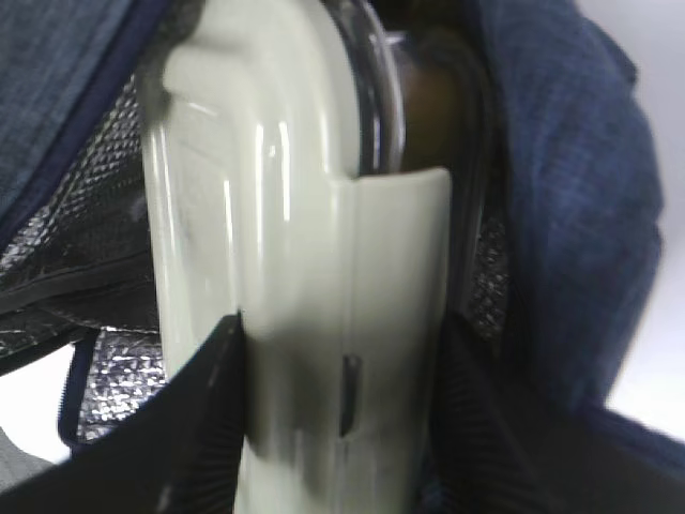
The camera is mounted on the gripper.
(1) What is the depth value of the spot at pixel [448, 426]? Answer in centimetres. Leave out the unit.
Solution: 9.3
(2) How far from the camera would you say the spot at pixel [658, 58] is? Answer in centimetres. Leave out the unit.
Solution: 20.3
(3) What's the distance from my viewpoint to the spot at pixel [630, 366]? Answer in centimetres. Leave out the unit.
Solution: 20.4
